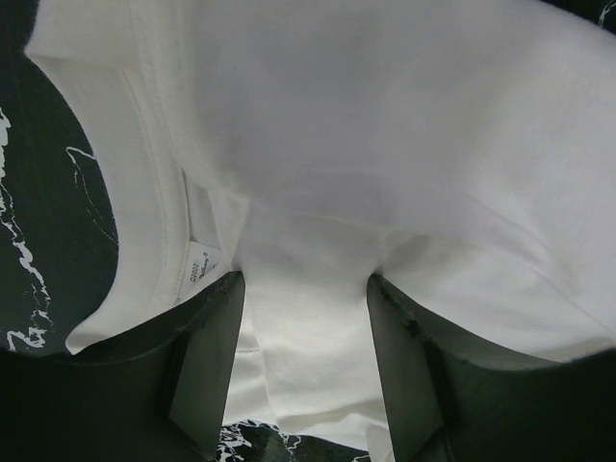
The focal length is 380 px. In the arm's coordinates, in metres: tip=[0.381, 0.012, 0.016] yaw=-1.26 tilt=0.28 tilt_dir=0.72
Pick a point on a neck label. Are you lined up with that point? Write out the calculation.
Neck label: pixel (202, 248)
Where the gripper would land: (304, 283)
Offset right in the picture: about -0.044 m
Offset up in the picture: about 0.008 m
Picture right, in the arm's axes = (cos(yaw), sin(yaw)) = (cos(-1.26), sin(-1.26)) = (0.306, -0.952)
Picture up, in the arm's axes = (-sin(yaw), cos(yaw)) = (0.952, 0.306)
Move = offset right * picture right + offset up * picture up = -0.044 * (0.306, -0.952) + 0.008 * (0.952, 0.306) = (-0.006, 0.044) m
New position = tip + move = (0.381, 0.012) + (-0.006, 0.044) = (0.375, 0.056) m
Length of the move = sqrt((-0.006)^2 + 0.044^2) = 0.044 m
Lined up (within 0.02 m)? 0.044 >= 0.02, so no
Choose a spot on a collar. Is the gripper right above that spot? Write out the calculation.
Collar: pixel (144, 192)
Where the gripper would land: (304, 283)
Offset right in the picture: about -0.062 m
Offset up in the picture: about 0.033 m
Picture right, in the arm's axes = (cos(yaw), sin(yaw)) = (cos(-1.26), sin(-1.26)) = (0.306, -0.952)
Picture up, in the arm's axes = (-sin(yaw), cos(yaw)) = (0.952, 0.306)
Move = offset right * picture right + offset up * picture up = -0.062 * (0.306, -0.952) + 0.033 * (0.952, 0.306) = (0.012, 0.069) m
New position = tip + move = (0.381, 0.012) + (0.012, 0.069) = (0.393, 0.081) m
Length of the move = sqrt(0.012^2 + 0.069^2) = 0.070 m
Lined up (within 0.02 m)? 0.070 >= 0.02, so no
